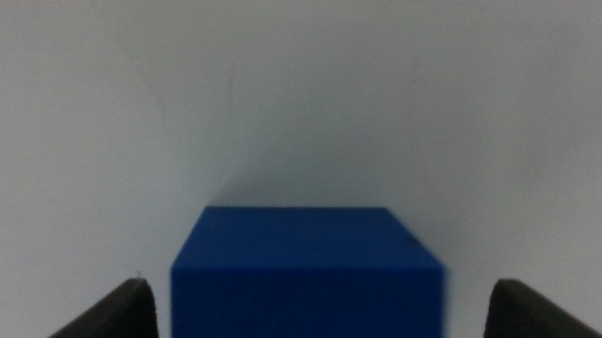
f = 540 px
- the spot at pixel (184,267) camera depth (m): 0.094
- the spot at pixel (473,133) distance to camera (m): 0.149
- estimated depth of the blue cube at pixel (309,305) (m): 0.094
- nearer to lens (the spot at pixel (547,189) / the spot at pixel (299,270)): spot at pixel (299,270)
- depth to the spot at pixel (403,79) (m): 0.147
